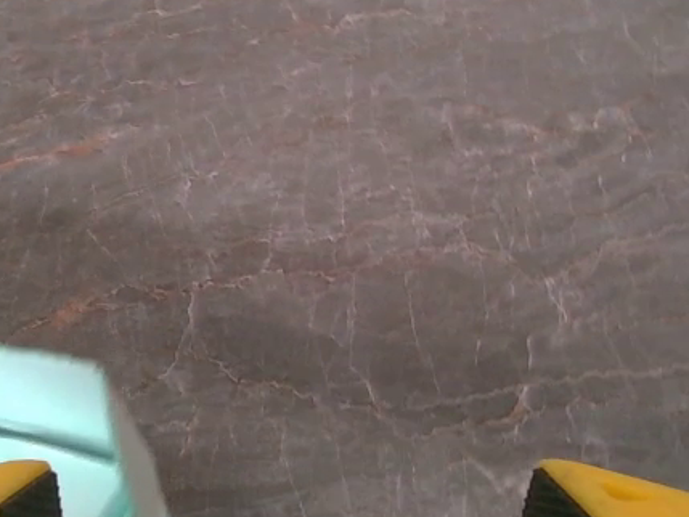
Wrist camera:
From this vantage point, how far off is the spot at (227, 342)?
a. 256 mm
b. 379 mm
a
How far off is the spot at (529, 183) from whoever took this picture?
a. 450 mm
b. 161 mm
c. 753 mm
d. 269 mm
d
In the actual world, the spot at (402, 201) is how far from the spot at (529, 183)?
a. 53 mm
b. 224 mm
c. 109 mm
a
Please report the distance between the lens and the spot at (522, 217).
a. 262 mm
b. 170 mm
a
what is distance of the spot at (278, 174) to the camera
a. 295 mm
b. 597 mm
a
